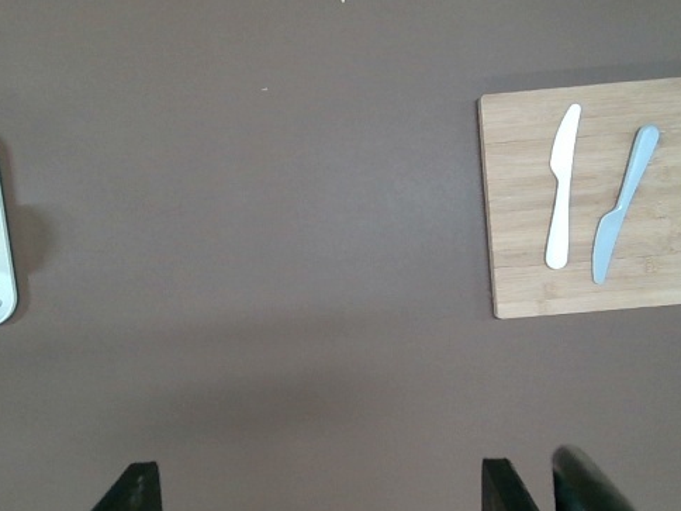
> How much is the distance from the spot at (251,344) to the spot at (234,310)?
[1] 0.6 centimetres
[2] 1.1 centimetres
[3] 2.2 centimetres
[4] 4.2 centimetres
[4]
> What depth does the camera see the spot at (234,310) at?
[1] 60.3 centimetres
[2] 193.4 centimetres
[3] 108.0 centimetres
[1]
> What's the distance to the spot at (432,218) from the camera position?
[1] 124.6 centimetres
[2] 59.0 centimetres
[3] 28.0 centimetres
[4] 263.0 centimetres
[2]
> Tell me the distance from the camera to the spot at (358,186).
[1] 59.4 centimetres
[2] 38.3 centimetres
[1]
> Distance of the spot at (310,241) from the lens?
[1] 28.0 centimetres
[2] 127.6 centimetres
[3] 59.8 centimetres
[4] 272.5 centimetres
[3]
